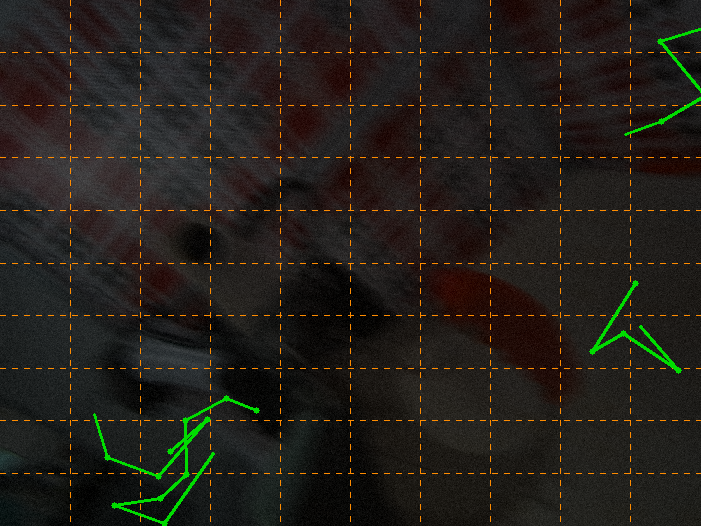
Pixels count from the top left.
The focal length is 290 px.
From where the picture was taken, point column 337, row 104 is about 62.5 centimeters away.
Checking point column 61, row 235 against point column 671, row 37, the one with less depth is point column 671, row 37.
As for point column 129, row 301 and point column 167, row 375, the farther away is point column 129, row 301.
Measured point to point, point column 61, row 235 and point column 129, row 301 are 19.3 centimeters apart.
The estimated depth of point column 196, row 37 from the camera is 55.2 centimeters.
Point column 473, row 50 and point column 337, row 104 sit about 30.6 centimeters from each other.
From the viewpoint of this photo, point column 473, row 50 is 62.8 centimeters away.
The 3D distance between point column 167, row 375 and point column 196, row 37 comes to 58.1 centimeters.
